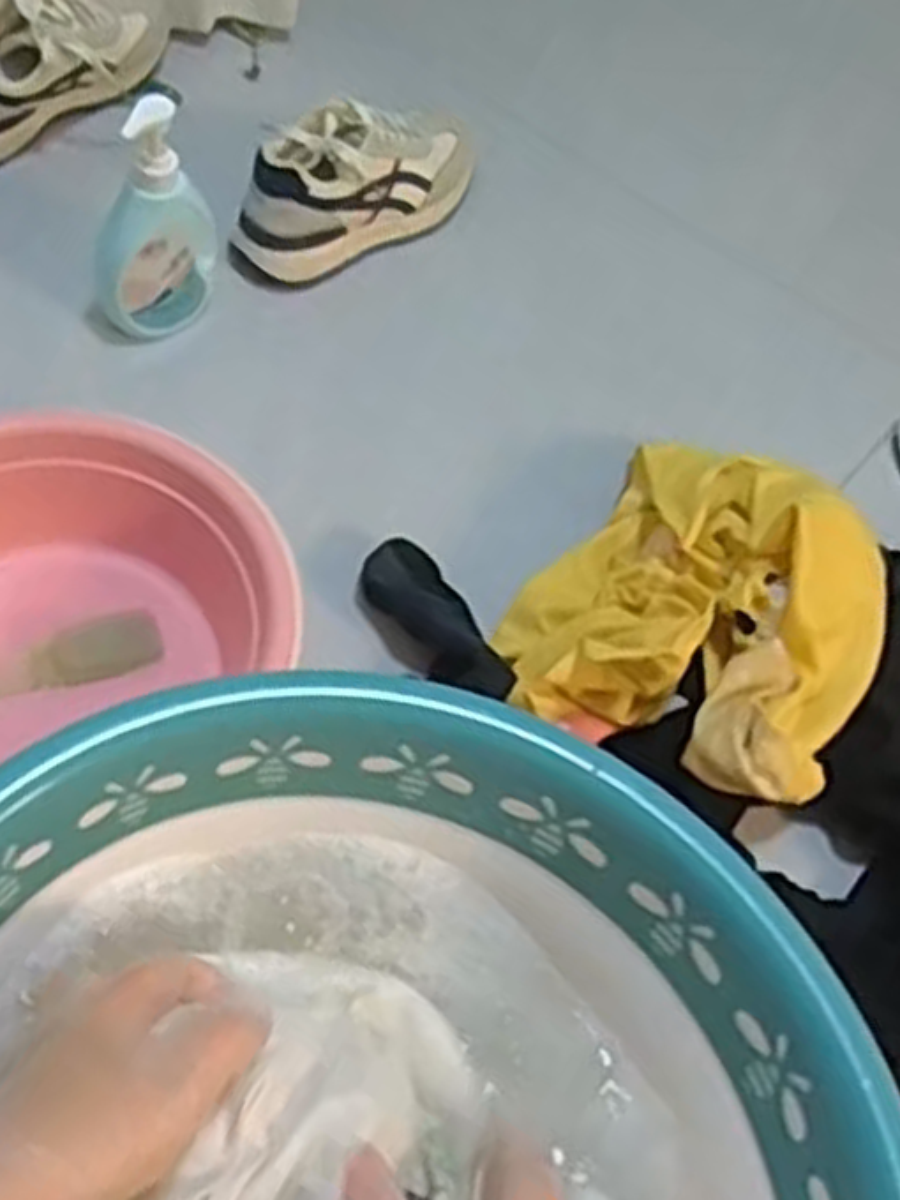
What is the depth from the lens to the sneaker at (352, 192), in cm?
114.7
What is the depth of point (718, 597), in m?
0.851
